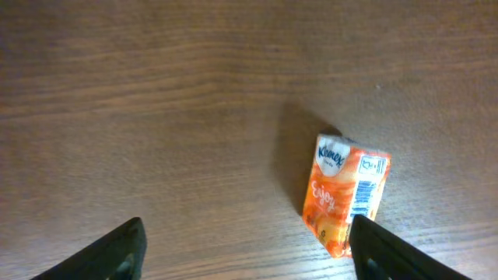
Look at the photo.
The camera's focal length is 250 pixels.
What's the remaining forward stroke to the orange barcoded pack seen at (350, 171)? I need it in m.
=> 0.061 m
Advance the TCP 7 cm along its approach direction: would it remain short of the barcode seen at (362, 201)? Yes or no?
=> no
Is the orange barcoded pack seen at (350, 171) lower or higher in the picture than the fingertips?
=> higher
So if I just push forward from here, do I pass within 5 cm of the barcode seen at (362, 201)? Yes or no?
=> no
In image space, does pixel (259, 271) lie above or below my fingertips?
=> below
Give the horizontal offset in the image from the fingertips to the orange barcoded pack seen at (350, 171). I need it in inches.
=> right by 2.5 in
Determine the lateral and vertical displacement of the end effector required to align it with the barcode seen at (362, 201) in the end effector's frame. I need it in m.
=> right by 0.072 m / down by 0.033 m
